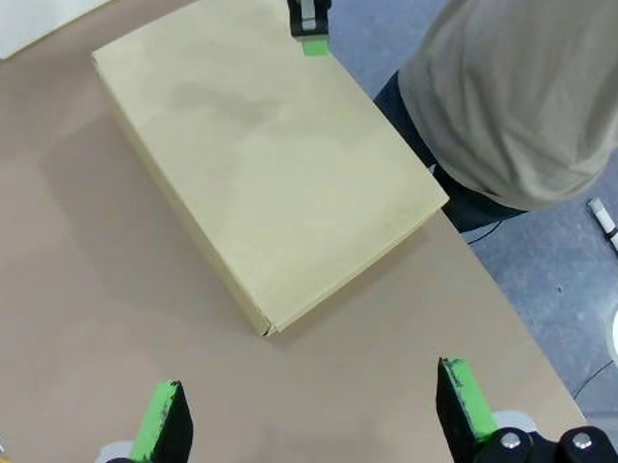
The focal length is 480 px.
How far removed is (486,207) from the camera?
0.81m

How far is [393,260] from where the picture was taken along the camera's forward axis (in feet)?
1.86

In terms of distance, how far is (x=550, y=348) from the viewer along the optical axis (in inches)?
58.97

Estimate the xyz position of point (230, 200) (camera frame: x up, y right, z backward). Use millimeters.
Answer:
(27, -71, -433)

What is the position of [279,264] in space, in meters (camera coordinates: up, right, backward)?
(-0.029, -0.025, -0.423)

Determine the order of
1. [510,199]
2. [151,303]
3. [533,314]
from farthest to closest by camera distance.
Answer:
[533,314] > [510,199] > [151,303]

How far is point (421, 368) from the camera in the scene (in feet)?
1.75

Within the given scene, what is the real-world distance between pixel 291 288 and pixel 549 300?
4.689 ft

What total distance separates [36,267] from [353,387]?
383mm

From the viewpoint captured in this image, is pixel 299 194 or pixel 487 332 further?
pixel 487 332

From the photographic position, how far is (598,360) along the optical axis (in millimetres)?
1510

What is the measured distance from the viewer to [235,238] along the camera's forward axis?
0.42 m

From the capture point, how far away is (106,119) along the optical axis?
0.56 m

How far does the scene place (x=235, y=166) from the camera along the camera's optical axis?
1.456 feet

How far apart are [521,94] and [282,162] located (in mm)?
339

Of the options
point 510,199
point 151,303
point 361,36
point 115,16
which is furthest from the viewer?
point 361,36

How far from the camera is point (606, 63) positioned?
45.9cm

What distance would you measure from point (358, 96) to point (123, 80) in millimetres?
240

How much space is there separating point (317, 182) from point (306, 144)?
39 mm

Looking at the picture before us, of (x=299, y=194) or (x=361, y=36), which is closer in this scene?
(x=299, y=194)

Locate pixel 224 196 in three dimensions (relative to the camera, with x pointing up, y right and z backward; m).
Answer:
(0.031, -0.076, -0.434)

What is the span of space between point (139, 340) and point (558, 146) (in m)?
0.57

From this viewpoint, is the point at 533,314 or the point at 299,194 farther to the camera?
the point at 533,314
